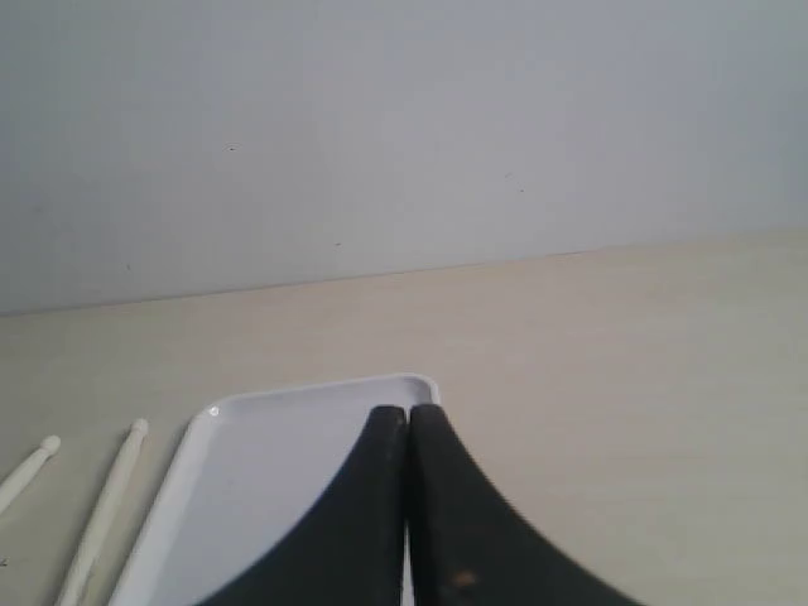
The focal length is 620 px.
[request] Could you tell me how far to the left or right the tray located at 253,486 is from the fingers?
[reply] left 3.9 inches
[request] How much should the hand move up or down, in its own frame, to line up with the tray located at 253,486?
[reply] down 8.0 inches
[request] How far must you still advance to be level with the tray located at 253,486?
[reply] 9.6 inches
